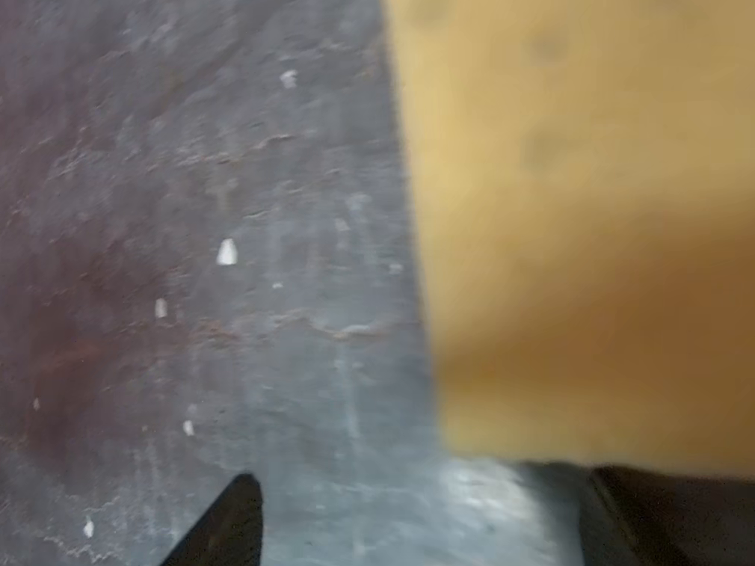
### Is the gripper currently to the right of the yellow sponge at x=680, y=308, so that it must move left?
no

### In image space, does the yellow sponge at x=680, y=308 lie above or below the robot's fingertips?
above

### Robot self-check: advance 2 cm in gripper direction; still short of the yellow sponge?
no

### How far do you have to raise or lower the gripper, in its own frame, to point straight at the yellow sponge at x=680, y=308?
up 3.4 cm

